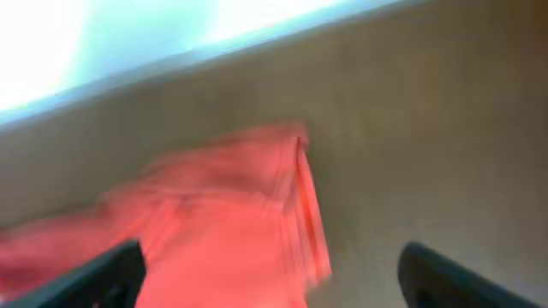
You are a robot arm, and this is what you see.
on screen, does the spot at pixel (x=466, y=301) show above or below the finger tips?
In the photo, the spot at pixel (x=466, y=301) is below the finger tips.
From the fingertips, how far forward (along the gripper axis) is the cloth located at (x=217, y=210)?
Estimated 0.163 m.
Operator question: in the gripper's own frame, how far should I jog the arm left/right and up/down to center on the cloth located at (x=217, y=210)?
Move 0.056 m left and 0.101 m down.
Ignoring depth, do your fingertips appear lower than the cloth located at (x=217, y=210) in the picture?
Yes.
